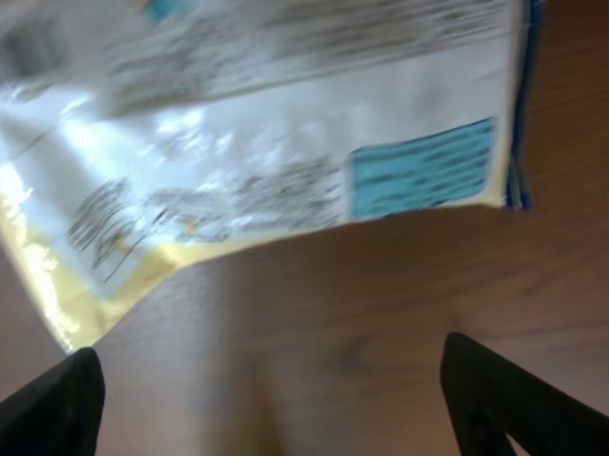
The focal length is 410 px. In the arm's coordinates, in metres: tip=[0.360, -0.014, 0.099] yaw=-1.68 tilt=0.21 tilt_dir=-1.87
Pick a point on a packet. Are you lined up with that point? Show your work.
Packet: at (240, 139)
Where the gripper would land: (215, 196)
Gap right in the image ≈ 0.012 m
Gap up in the image ≈ 0.026 m
Image right, in the arm's axes = (cos(yaw), sin(yaw)) = (cos(-1.68), sin(-1.68)) = (-0.109, -0.994)
Image up, in the arm's axes = (-sin(yaw), cos(yaw)) = (0.994, -0.109)
Move = gap right × image right + gap up × image up = 0.012 × (-0.109, -0.994) + 0.026 × (0.994, -0.109) = (0.025, -0.015) m
New position = tip + move = (0.360, -0.014) + (0.025, -0.015) = (0.385, -0.029) m
Length of the move = √(0.025² + (-0.015)²) = 0.029 m
Lined up (within 0.02 m)? 0.029 ≥ 0.02, so no
